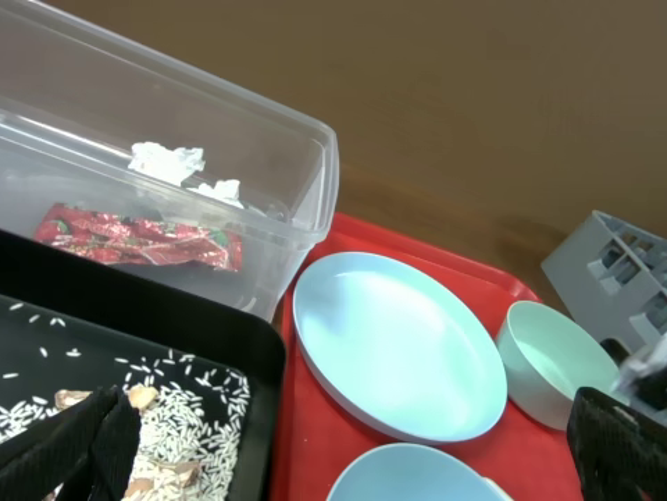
- Compute the depth of the point at x=361, y=252 in camera coordinates. (Unit: inches)
= 16.5
- What distance separates the point at x=634, y=443 from the camera (inches)?
= 2.8
- Is it more than 9.2in from the camera to the point at x=521, y=110?
= yes
- I'm trying to figure out if the point at x=310, y=53 or the point at x=280, y=430 is closer to the camera. Which?
= point at x=280, y=430
